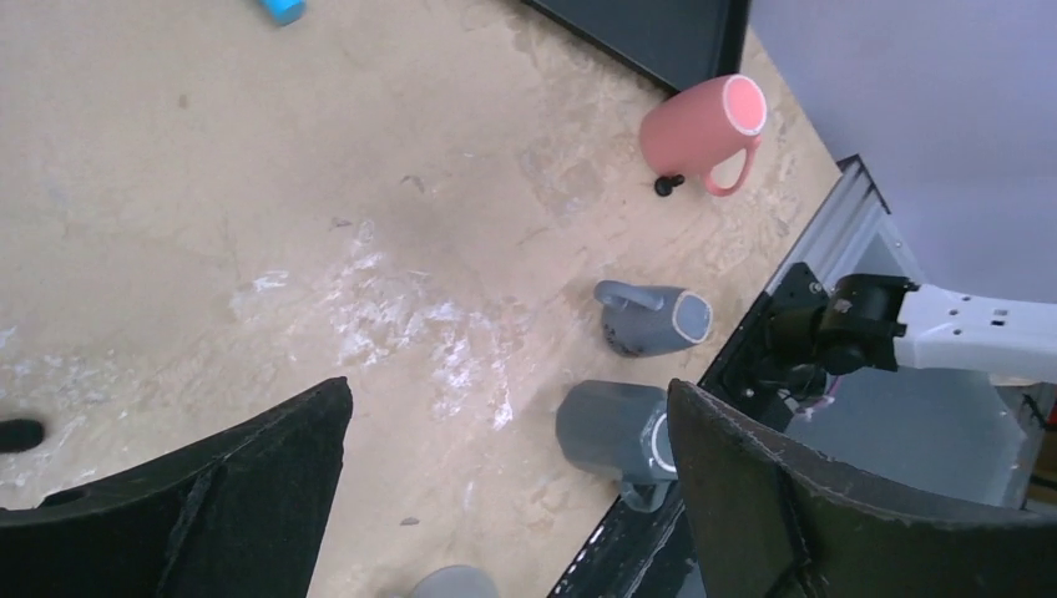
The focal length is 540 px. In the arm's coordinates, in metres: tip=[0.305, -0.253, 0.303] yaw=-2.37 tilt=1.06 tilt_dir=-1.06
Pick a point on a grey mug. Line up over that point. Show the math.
Grey mug: at (655, 317)
Where the gripper would land: (362, 389)
Error right in the picture ≈ 0.227 m
Error up in the picture ≈ 0.063 m
Picture right, in the arm's axes = (cos(yaw), sin(yaw)) = (cos(-2.37), sin(-2.37)) = (-0.717, -0.697)
Picture up, in the arm's axes = (-sin(yaw), cos(yaw)) = (0.697, -0.717)
Move = error right × picture right + error up × picture up = 0.227 × (-0.717, -0.697) + 0.063 × (0.697, -0.717) = (-0.119, -0.203) m
New position = tip + move = (0.305, -0.253) + (-0.119, -0.203) = (0.186, -0.456) m
Length of the move = √((-0.119)² + (-0.203)²) = 0.235 m
Already lined up (within 0.02 m)? 0.235 ≥ 0.02, so no
